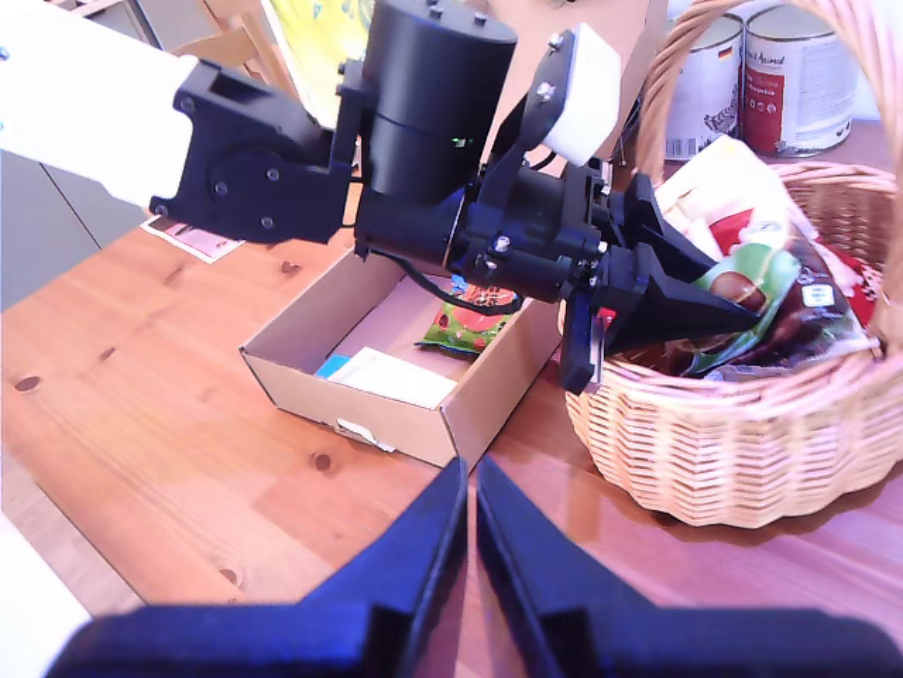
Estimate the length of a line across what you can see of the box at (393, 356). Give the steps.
True size ≈ 21.1 cm
Opposite edges: (269, 323), (524, 392)
Size in pixels = √((524 - 269)² + (392 - 323)²) = 264 px
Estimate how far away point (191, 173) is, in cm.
26.3
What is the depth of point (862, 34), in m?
0.246
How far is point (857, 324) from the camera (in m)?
0.295
